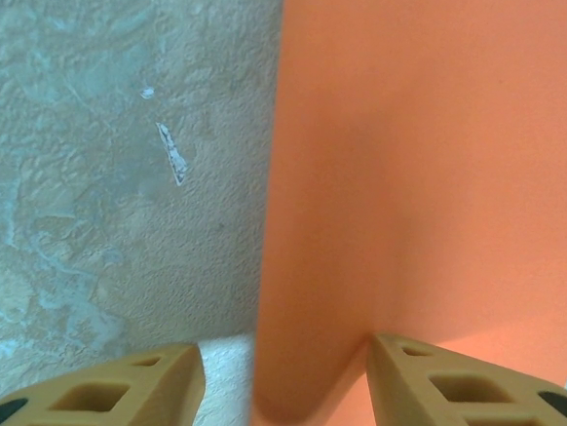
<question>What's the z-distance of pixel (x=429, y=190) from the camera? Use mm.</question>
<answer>Roughly 82 millimeters.</answer>
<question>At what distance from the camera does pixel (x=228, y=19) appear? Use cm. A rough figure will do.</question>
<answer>Roughly 7 centimeters.</answer>
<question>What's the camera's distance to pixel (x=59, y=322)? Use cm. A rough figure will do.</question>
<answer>Roughly 8 centimeters.</answer>
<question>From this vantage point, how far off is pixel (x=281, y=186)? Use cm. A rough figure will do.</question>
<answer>Roughly 8 centimeters.</answer>
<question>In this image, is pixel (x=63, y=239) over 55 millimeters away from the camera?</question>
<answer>Yes.</answer>
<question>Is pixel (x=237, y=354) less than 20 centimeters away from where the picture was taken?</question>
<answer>Yes.</answer>
